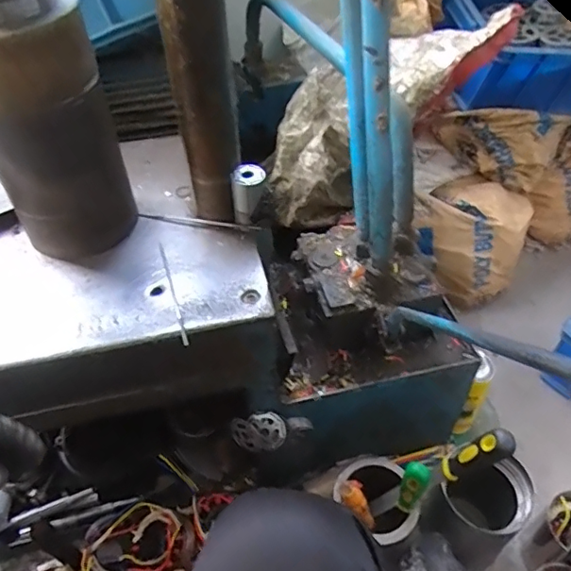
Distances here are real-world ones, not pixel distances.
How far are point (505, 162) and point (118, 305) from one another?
0.835 m

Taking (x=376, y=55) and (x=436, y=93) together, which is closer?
(x=376, y=55)

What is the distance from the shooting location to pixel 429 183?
3.642 feet

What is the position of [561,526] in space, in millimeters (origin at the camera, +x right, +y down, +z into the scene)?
(374, 327, 717)

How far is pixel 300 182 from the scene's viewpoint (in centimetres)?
78.2

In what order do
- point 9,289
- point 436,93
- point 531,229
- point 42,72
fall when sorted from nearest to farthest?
point 42,72 → point 9,289 → point 436,93 → point 531,229

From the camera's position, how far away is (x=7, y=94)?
0.464m

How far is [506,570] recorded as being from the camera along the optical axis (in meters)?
0.773

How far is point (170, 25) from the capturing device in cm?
47.7

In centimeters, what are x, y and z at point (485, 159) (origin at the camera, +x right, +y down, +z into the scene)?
(40.7, -25.7, 106.3)

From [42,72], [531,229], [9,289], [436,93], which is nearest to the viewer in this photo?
[42,72]

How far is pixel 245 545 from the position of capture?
38.5 centimetres

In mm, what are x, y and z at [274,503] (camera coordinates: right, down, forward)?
(-9, 166, 403)

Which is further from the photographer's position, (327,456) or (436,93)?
(327,456)

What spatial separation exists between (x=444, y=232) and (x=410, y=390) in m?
0.411

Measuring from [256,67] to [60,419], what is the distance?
2.210 feet

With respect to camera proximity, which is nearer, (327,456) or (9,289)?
(9,289)

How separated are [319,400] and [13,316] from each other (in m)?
0.385

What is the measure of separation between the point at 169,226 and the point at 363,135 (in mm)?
257

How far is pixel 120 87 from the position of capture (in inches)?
33.78

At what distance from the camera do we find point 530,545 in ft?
2.532

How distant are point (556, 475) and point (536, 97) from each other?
0.701 metres

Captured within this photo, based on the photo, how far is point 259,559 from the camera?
1.225 ft
